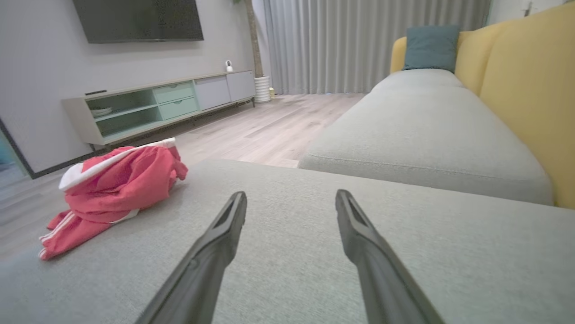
**Question:** I want to know how far the point at (271, 312) is from the camera. [meters] Use a full sentence.
**Answer:** The range from the camera to the point at (271, 312) is 0.19 m.

**Question:** Let me check the distance from the point at (249, 11) to the point at (243, 68). [meters] Use a full sentence.
**Answer:** Between the point at (249, 11) and the point at (243, 68), the distance is 0.73 m.

**Question:** Of the two, the point at (440, 61) and the point at (260, 103), which one is farther back? Use a full sentence.
**Answer:** Of the pair the point at (440, 61) and the point at (260, 103), the one farther out is the point at (260, 103).

